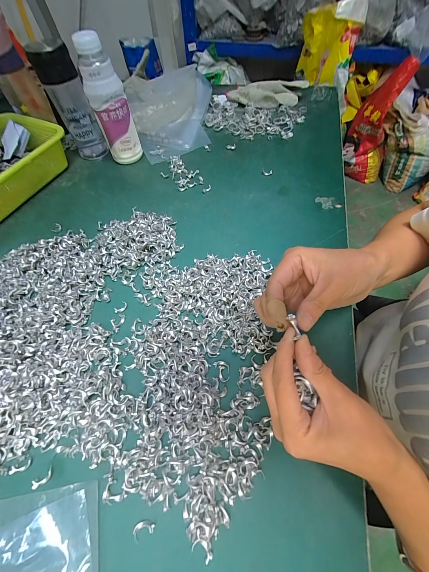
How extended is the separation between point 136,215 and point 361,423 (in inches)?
16.25

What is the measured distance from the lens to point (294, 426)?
158mm

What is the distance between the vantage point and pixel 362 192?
1.548m

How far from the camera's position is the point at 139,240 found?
1.247 feet

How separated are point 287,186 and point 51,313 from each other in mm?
452

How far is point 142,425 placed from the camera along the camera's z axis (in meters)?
0.263

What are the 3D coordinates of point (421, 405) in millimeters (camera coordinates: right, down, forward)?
(167, 96, 188)

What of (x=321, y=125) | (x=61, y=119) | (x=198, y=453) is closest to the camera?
(x=198, y=453)

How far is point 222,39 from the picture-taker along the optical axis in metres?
1.389

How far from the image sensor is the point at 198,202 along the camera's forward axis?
446mm

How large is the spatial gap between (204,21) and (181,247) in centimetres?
170.5

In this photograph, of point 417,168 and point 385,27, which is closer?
point 385,27

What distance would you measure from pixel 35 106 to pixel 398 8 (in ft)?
5.684

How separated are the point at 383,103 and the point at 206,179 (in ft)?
4.488

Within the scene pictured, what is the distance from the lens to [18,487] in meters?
0.238

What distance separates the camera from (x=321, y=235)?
392 mm

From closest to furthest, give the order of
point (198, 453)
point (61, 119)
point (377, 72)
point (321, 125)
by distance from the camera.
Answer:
point (198, 453) < point (61, 119) < point (321, 125) < point (377, 72)

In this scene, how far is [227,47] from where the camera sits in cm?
140.5

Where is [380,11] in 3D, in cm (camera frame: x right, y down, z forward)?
(78.7, -130.6, 111.0)

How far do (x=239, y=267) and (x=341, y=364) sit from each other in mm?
188

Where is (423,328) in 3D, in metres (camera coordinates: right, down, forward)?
(0.187, 0.038, 0.209)

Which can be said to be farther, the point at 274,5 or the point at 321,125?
the point at 274,5

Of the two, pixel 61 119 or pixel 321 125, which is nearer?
pixel 61 119
